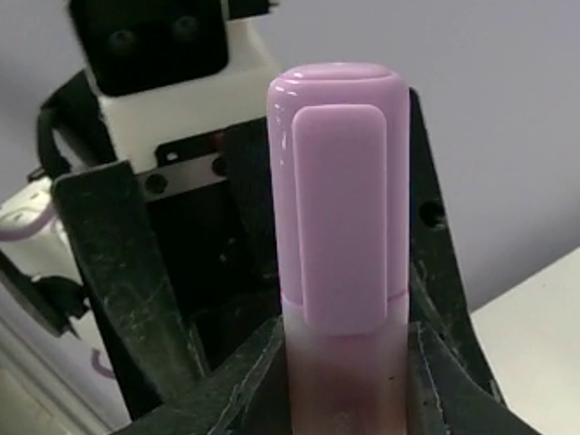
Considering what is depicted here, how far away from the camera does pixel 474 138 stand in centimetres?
75.7

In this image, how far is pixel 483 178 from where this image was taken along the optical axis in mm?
772

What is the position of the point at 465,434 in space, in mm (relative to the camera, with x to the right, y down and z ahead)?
(22, 27, 82)

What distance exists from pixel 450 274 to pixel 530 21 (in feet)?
2.02

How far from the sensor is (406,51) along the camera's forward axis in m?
0.72

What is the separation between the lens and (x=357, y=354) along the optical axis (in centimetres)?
12.5

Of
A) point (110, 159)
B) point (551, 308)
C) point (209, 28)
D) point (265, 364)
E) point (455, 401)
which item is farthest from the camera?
point (551, 308)

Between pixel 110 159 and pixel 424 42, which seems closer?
pixel 110 159

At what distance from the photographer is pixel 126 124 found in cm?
21.9

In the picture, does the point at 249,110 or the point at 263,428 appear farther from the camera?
the point at 249,110

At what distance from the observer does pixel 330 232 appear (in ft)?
0.38

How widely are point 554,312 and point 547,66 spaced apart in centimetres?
27.2

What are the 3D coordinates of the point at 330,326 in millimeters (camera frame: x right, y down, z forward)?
(7, 20, 123)

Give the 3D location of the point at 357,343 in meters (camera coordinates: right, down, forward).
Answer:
(0.013, 0.023, 0.124)

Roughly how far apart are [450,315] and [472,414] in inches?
3.73

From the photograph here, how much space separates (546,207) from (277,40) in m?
0.37

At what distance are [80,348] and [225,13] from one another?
0.65 m

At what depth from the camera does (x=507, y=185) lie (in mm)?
778

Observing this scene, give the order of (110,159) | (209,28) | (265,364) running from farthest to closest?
(110,159), (209,28), (265,364)

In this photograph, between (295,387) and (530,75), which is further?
(530,75)

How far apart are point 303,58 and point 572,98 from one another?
0.31 metres

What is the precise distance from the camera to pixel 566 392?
0.59m

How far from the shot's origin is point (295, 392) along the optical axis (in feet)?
0.43
